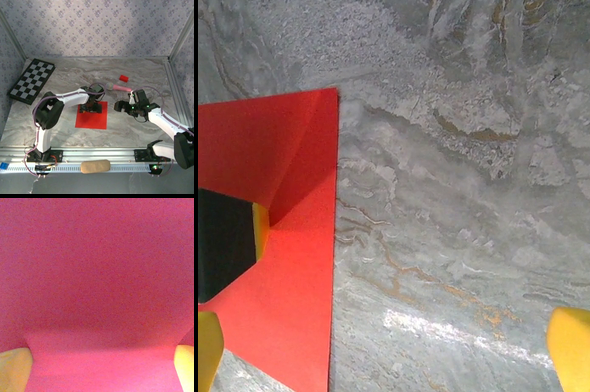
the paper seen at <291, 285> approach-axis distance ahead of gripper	106 mm.
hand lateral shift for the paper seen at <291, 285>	Left: 60 mm.
